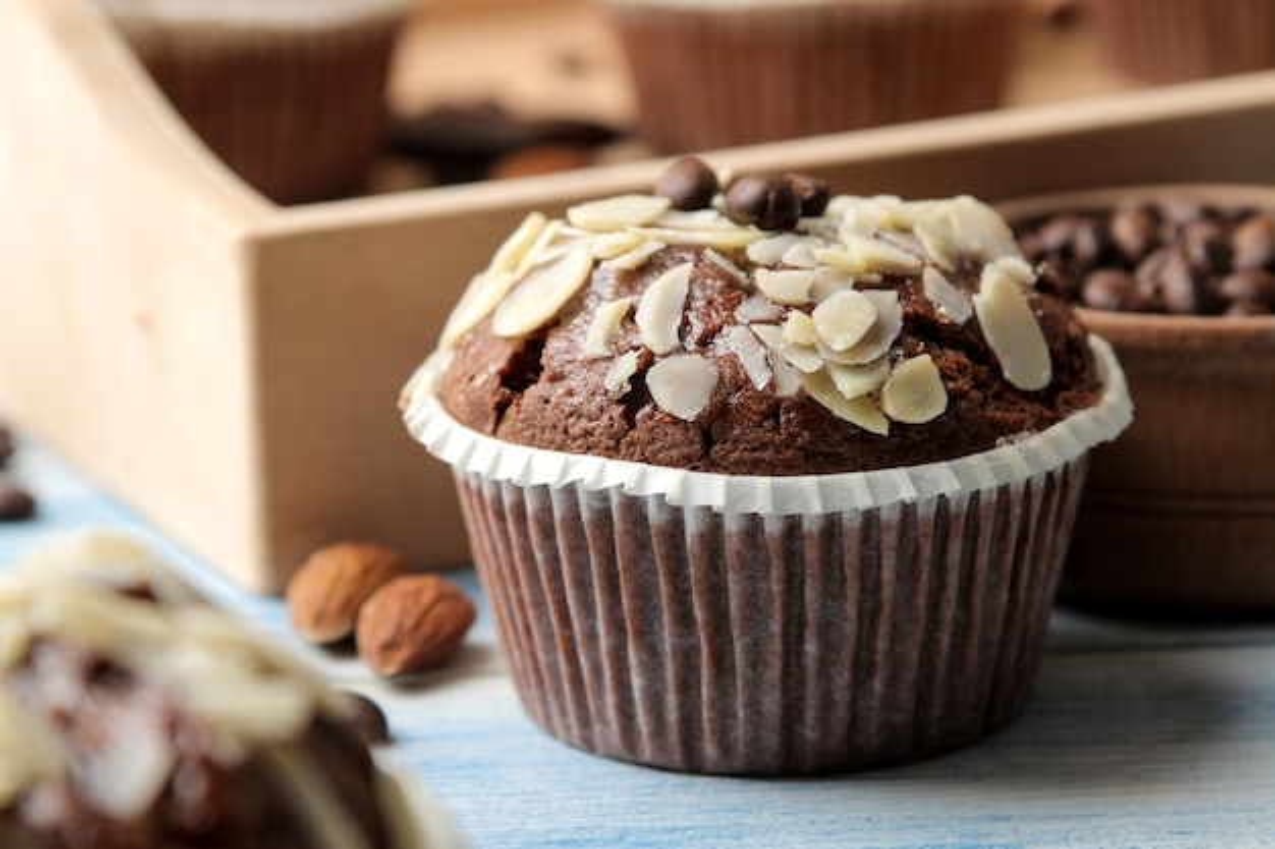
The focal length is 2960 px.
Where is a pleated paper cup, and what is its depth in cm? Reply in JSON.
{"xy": [772, 591], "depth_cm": 29.4}
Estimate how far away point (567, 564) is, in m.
0.301
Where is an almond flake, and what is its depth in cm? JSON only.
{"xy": [1013, 330], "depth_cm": 30.1}
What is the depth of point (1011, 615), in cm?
30.7
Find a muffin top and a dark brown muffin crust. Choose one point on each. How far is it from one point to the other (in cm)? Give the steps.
Muffin top: at (766, 328), depth ≈ 29.3 cm
Dark brown muffin crust: at (740, 412), depth ≈ 29.0 cm
Difference in the image plane ≈ 0.9 cm
Depth difference = 29.3 - 29.0 = 0.3 cm
Straight-line distance = √(difference in the image plane² + depth difference²) = √(0.9² + 0.3²) = 0.9 cm
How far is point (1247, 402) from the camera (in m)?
0.327
